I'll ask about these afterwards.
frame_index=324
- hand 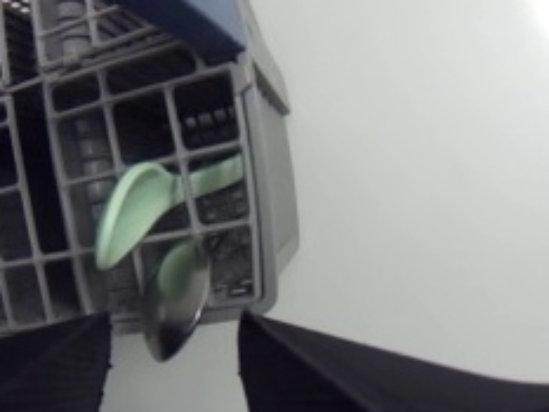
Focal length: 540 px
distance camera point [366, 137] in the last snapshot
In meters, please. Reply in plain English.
It's about 0.243 m away.
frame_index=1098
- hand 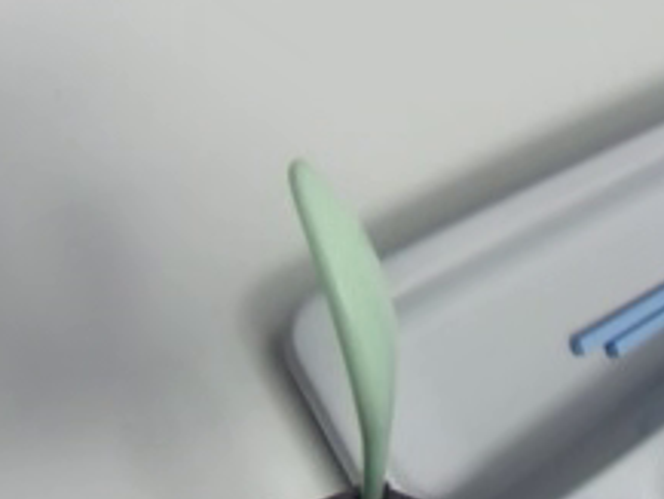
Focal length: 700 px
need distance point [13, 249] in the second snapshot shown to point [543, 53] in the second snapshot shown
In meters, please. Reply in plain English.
That's roughly 0.213 m.
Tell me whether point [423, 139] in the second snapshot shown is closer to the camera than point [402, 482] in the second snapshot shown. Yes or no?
no
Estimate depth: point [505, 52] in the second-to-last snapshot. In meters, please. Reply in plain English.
I'd estimate 0.232 m.
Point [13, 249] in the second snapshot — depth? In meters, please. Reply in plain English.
0.200 m, roughly.
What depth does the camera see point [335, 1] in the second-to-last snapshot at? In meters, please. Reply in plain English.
Roughly 0.243 m.
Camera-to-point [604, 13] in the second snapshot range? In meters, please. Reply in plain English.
I'd say 0.288 m.
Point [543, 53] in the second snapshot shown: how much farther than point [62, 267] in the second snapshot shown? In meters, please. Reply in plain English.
0.068 m farther.
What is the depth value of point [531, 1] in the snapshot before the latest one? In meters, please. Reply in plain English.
Somewhere near 0.229 m.
